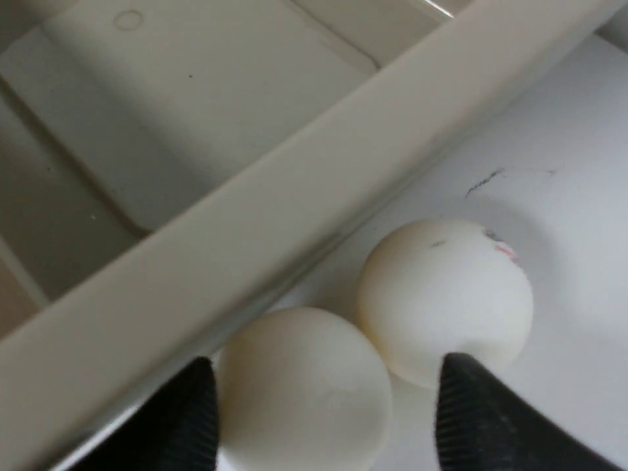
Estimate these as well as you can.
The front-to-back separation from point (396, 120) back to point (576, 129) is 113 millimetres.
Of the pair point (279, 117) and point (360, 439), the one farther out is point (279, 117).
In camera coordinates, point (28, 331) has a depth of 65 millimetres.
